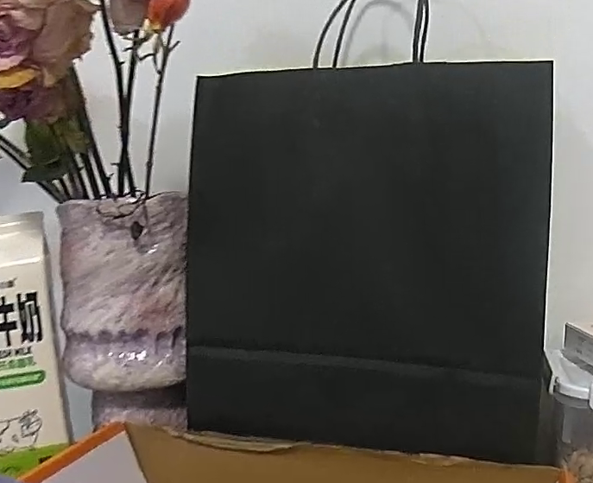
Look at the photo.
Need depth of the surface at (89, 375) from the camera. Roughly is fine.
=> 47 centimetres
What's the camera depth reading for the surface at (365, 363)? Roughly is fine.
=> 42 centimetres
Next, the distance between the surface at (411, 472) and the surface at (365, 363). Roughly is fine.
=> 8 centimetres
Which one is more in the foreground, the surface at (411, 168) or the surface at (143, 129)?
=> the surface at (411, 168)
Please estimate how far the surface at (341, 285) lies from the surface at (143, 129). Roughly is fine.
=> 25 centimetres
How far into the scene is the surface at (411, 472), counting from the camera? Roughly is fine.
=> 38 centimetres
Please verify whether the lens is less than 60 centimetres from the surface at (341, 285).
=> yep
